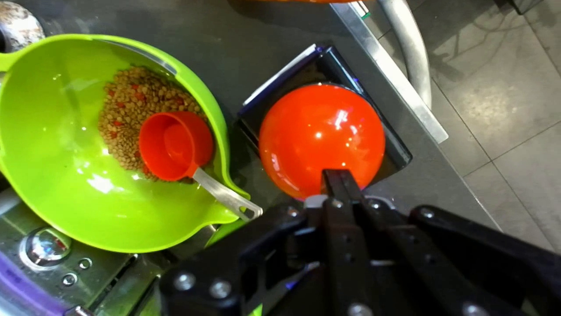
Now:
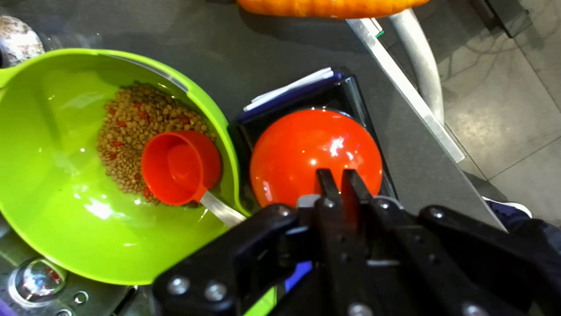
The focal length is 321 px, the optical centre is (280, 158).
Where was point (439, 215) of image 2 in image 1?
on the gripper
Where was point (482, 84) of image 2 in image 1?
[489, 62]
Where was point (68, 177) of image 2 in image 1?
[71, 154]
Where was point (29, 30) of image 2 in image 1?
[29, 15]
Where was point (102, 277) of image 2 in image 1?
[104, 245]
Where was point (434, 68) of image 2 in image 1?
[421, 49]
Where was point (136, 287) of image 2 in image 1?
[136, 255]
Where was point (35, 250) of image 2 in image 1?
[44, 220]
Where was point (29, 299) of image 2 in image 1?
[38, 263]
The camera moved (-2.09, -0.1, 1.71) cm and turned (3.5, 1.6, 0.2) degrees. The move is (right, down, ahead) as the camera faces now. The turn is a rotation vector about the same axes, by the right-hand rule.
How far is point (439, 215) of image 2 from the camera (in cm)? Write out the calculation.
Match in image 1: it moves with the camera, so can't triangulate
Depth ≈ 11.9 cm
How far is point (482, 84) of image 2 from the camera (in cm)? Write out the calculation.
Match in image 1: (489, 62)
Lens distortion: small
Corrected for the turn = (489, 62) rotated by (-3.5, -1.6, -0.2) degrees = (473, 84)
Parallax in x = 473 - 482 = -9 px, too small to triangulate
Depth ≈ 108.9 cm
